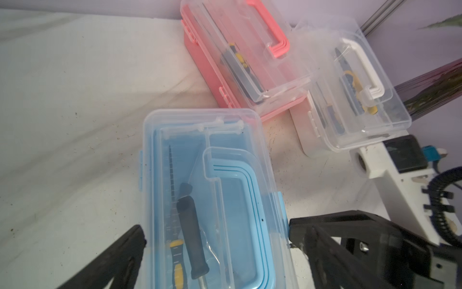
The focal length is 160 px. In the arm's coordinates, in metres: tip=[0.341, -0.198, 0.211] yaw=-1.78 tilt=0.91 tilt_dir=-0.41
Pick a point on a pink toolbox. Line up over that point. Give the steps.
Pink toolbox: pixel (241, 40)
Spot straight below the gripper: (198, 224)
Gap right in the image ≈ 0.043 m
Gap up in the image ≈ 0.268 m
Image right, in the arm's axes = (cos(yaw), sin(yaw)) = (cos(-1.78), sin(-1.78)) = (-0.208, -0.978)
Image up, in the arm's axes = (-sin(yaw), cos(yaw)) = (0.978, -0.208)
Move = gap right * image right + gap up * image up = 0.043 * (-0.208, -0.978) + 0.268 * (0.978, -0.208) = (0.253, -0.098) m
Goal = tip + move = (0.341, -0.198) + (0.253, -0.098) = (0.594, -0.296) m
Length of the move = sqrt(0.253^2 + (-0.098)^2) = 0.271 m
Lined up to begin with (within 0.02 m)? 0.271 >= 0.02, so no
